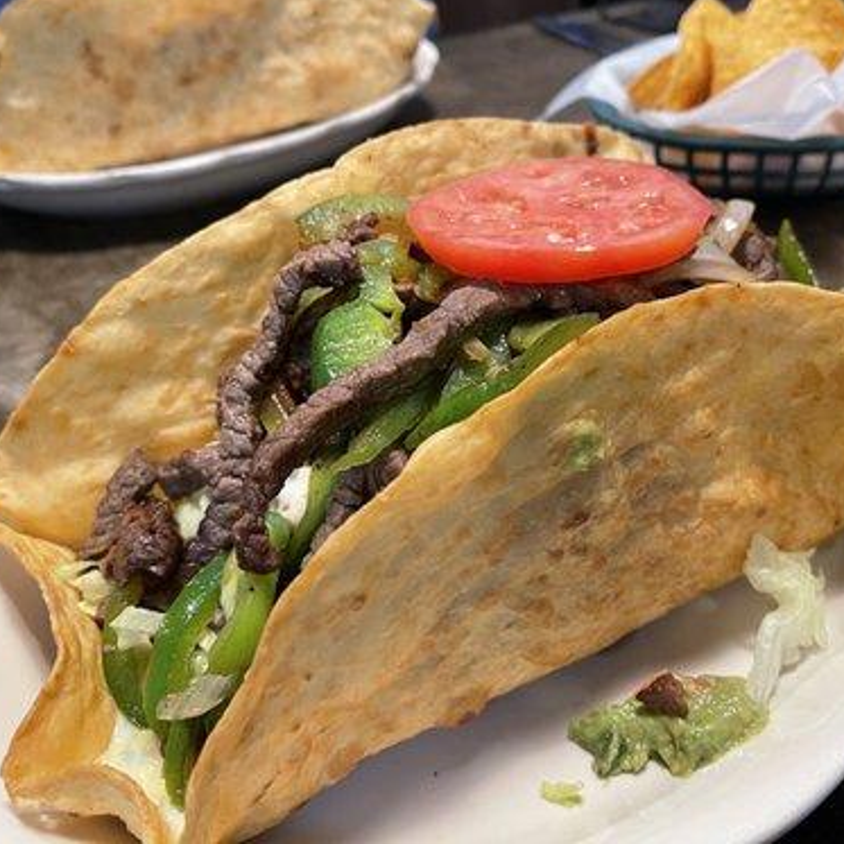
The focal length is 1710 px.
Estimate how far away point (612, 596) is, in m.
0.501
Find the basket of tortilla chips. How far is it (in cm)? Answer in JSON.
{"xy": [759, 50], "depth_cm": 74.5}
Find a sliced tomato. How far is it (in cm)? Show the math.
Location: (560, 220)
Endpoints: (412, 227), (711, 211)
Apparent span = sqrt((711 - 412)**2 + (227 - 211)**2) = 299 px
True span ~ 8.9 cm
Distance = focal length * true span / apparent span = 1710 * 8.9 / 299 = 50.9 cm
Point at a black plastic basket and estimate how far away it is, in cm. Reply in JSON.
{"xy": [808, 154], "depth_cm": 72.1}
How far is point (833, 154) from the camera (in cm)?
72.3
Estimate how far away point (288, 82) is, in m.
0.815
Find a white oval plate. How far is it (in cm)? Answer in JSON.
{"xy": [170, 170], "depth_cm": 78.0}
